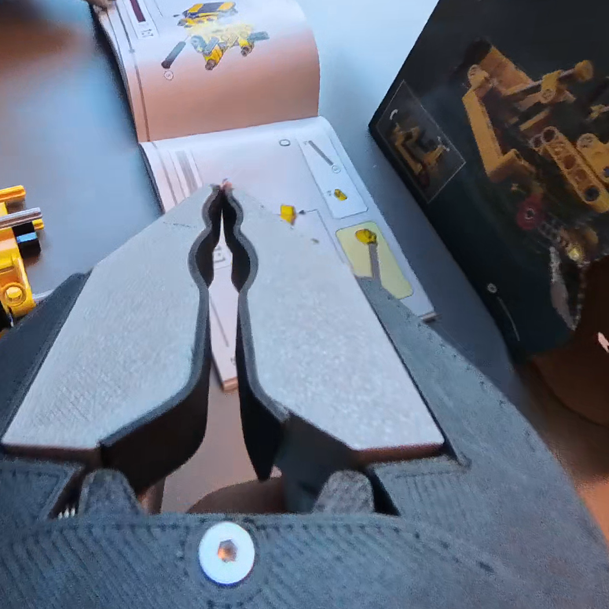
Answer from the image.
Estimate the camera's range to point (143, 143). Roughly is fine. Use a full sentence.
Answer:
From the viewpoint of this photo, point (143, 143) is 20 centimetres away.
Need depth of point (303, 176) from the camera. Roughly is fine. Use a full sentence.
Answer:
Measured from the camera, point (303, 176) is 22 centimetres away.
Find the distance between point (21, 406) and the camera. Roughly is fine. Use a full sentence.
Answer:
Relative to the camera, point (21, 406) sits at a depth of 7 centimetres.
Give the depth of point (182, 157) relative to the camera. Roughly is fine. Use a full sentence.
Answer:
Relative to the camera, point (182, 157) sits at a depth of 20 centimetres.
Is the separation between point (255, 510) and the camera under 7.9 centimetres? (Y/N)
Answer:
N.
